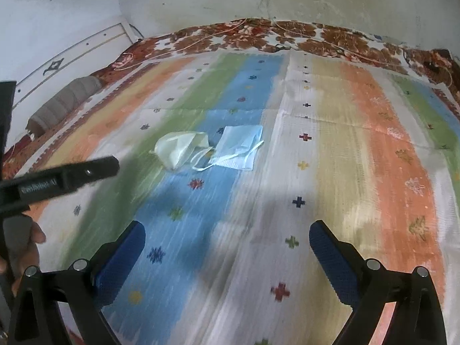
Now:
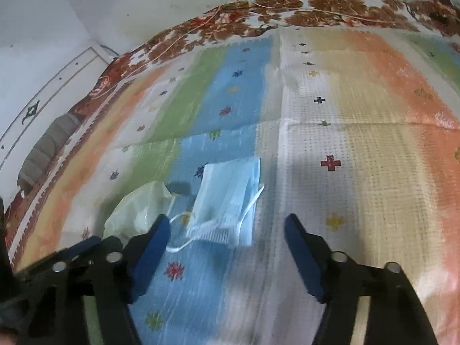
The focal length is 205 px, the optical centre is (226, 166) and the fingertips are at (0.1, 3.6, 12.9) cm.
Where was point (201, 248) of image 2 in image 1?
[218, 170]
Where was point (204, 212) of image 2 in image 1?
[223, 150]
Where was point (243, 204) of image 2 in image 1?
[249, 147]
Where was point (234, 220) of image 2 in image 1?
[242, 155]
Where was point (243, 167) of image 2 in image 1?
[251, 129]
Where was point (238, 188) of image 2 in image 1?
[247, 139]
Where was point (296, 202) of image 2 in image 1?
[281, 151]
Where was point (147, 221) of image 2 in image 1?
[180, 155]
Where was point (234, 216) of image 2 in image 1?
[243, 153]
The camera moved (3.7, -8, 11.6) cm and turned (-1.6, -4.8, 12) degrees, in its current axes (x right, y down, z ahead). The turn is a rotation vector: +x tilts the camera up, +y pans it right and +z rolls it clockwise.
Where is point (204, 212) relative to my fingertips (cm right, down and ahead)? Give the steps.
Match in image 1: (223, 150)
Lens distortion: small
Without the rotation = (223, 150) rotated by (1.6, 4.8, -12) degrees = (236, 143)
Shift in y = 143 - 212 = -69 px
Pixels from centre = 143 - 166 = -23 px
Depth = (focal length × move down - pixels from centre × move ahead) / shift = (205 × (-8) - (-23) × 11.6) / (-69) = (-1640 - (-266.8)) / (-69) = -1373.2 / (-69) = 19.9 cm
Right of the camera = (x - centre x) × depth / focal length = (204 - 226) × 19.9 / 205 = -2.1 cm
Down from the camera = (y - centre y) × depth / focal length = (212 - 166) × 19.9 / 205 = 4.5 cm
Offset = (right, down, depth) - fingertips = (-2.1, 4.5, 19.9) - (0.1, 3.6, 12.9) = (-2.2, 0.9, 7.0) cm
Would closing now pinch that exact spot? no
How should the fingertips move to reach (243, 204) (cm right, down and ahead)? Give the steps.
Match in image 1: (249, 147)
Lens distortion: small
Without the rotation = (249, 147) rotated by (1.6, 4.8, -12) degrees = (261, 135)
Shift in y = 135 - 204 = -69 px
Pixels from centre = 135 - 166 = -31 px
Depth = (focal length × move down - pixels from centre × move ahead) / shift = (205 × (-8) - (-31) × 11.6) / (-69) = (-1640 - (-359.6)) / (-69) = -1280.4 / (-69) = 18.6 cm
Right of the camera = (x - centre x) × depth / focal length = (243 - 226) × 18.6 / 205 = 1.5 cm
Down from the camera = (y - centre y) × depth / focal length = (204 - 166) × 18.6 / 205 = 3.4 cm
Offset = (right, down, depth) - fingertips = (1.5, 3.4, 18.6) - (0.1, 3.6, 12.9) = (1.4, -0.2, 5.7) cm
Would closing now pinch that exact spot? no
